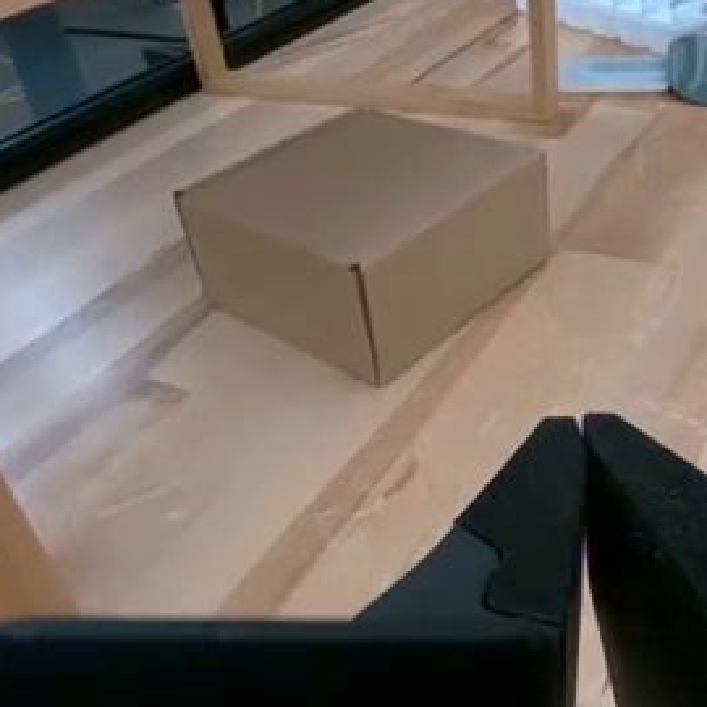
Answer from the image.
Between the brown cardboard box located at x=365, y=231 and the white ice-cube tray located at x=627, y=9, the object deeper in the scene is the white ice-cube tray.
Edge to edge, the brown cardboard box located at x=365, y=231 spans 144 mm.
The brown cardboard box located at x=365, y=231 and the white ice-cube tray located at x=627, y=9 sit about 404 mm from each other.
